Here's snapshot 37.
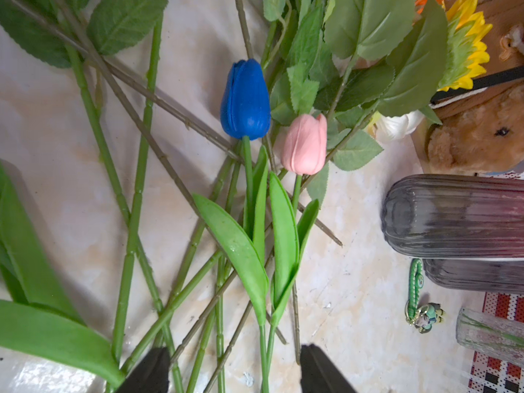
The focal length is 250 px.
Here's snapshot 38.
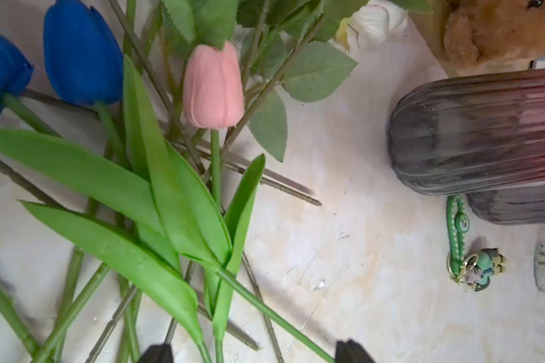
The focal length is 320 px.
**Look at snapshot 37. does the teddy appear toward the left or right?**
Right

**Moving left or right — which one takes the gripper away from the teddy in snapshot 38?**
Left

